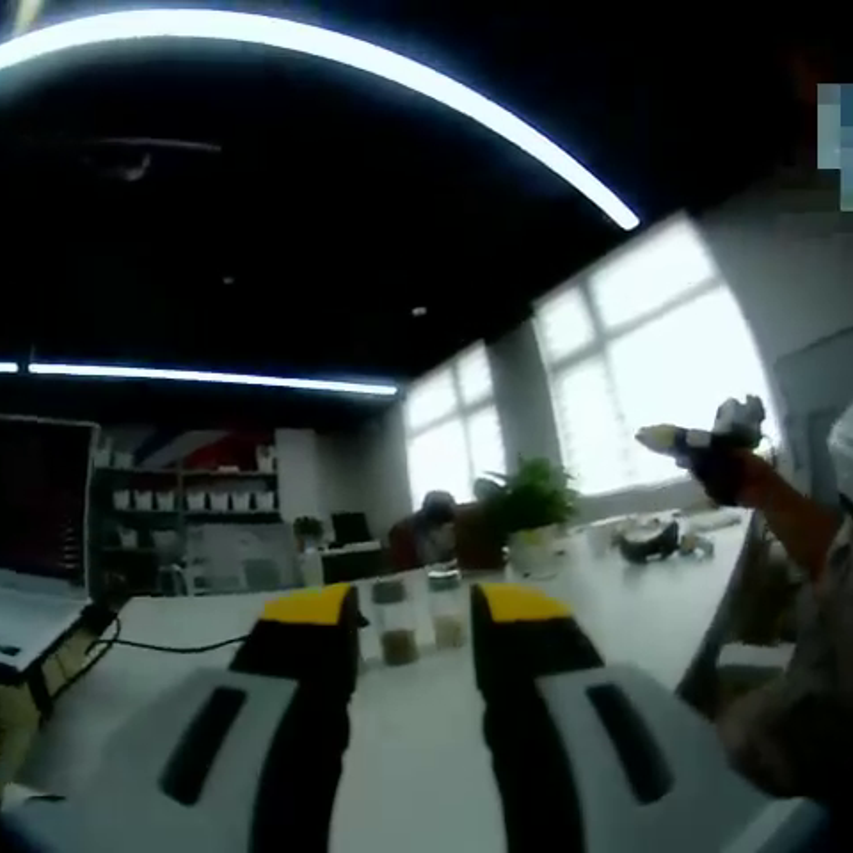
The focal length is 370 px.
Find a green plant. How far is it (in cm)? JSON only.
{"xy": [532, 498], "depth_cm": 111.0}
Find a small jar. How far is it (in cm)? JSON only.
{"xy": [390, 594], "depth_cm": 48.3}
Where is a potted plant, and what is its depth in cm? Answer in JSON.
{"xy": [310, 528], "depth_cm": 324.3}
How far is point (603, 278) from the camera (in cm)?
253.4
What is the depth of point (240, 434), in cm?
526.6
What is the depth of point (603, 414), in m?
2.570
